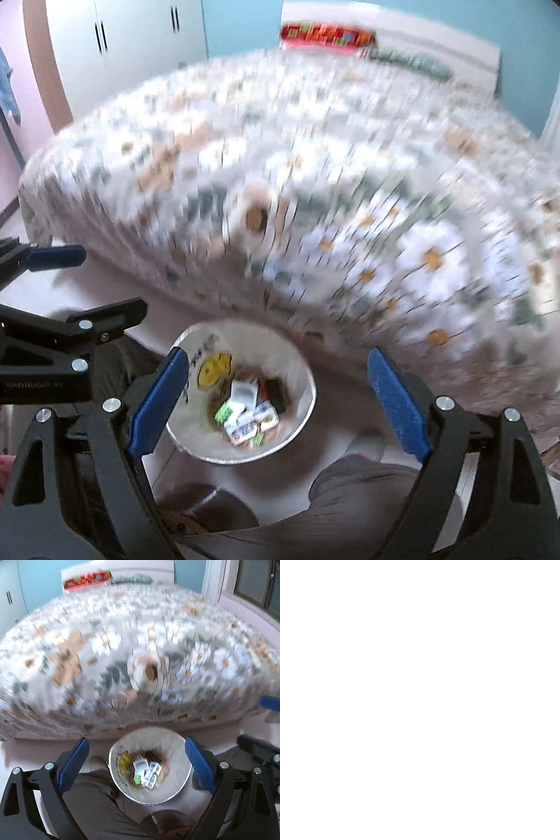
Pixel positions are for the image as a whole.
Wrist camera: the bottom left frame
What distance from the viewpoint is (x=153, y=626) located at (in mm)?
293

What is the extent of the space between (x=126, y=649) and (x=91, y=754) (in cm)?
58.3

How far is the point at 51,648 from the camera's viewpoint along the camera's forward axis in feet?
0.826

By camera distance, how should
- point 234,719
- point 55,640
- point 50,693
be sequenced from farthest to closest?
point 234,719
point 55,640
point 50,693

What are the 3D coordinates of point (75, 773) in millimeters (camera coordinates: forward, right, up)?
(77, -47, -53)

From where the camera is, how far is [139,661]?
0.768 feet

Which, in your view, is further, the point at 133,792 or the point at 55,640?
the point at 133,792

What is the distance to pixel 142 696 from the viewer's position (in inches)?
9.94

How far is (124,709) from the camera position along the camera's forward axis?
266mm

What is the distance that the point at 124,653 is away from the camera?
0.769 feet

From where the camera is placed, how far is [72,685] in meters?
0.221

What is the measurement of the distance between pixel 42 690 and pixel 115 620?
0.893 feet

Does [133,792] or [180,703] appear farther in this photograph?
[133,792]

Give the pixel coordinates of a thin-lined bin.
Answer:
(169, 786)

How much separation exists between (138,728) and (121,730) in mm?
60

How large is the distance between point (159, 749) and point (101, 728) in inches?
11.60

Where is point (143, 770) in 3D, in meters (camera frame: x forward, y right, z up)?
(0.530, 0.017, -0.316)

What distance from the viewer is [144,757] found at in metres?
0.569
